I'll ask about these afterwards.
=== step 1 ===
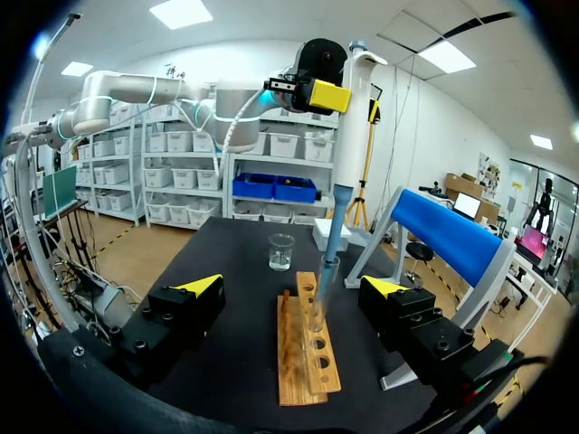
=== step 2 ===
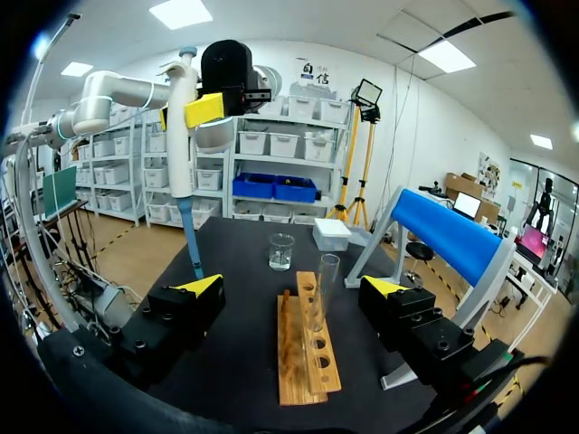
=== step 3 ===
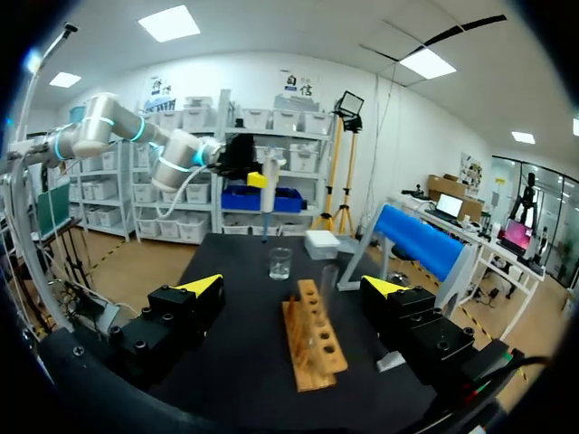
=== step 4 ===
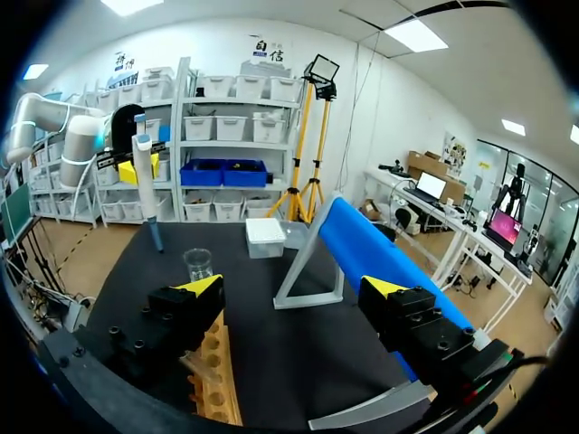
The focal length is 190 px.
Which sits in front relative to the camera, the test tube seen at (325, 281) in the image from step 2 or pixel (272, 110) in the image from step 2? The test tube seen at (325, 281) in the image from step 2 sits closer.
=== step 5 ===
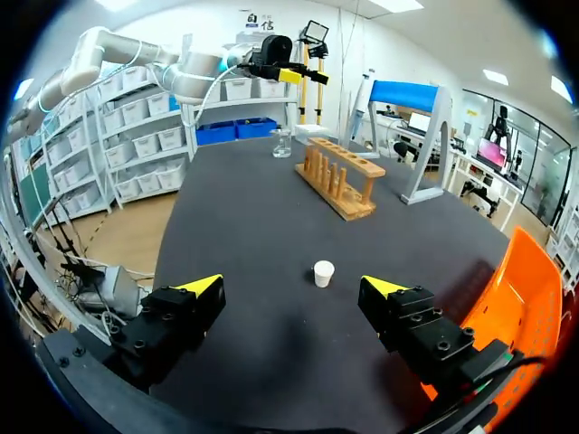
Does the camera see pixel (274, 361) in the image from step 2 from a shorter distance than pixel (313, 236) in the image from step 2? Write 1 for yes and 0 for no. 1
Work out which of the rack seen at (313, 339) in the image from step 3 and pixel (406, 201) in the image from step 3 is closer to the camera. Closer: the rack seen at (313, 339) in the image from step 3
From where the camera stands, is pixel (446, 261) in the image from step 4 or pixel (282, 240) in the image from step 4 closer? Pretty sure it's pixel (282, 240) in the image from step 4.
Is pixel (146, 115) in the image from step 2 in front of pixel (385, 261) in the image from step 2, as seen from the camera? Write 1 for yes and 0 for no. 0
